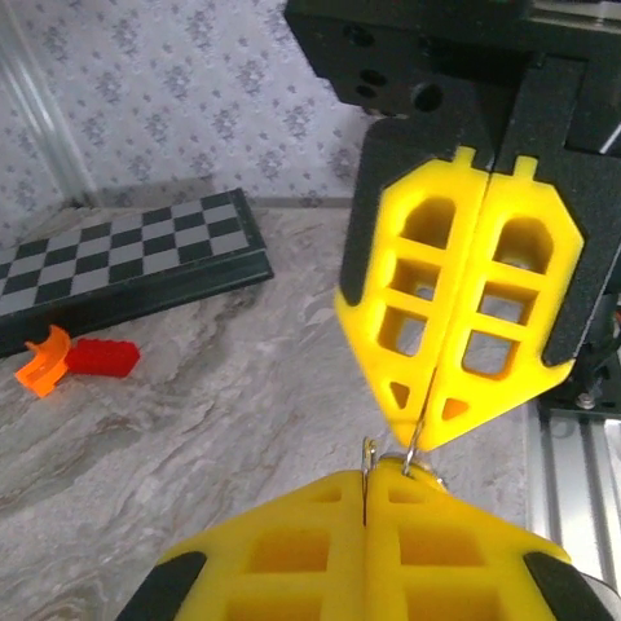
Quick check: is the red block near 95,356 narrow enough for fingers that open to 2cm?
No.

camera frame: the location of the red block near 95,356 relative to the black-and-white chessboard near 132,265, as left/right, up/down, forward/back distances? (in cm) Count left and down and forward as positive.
(+0.2, +9.7, -8.1)

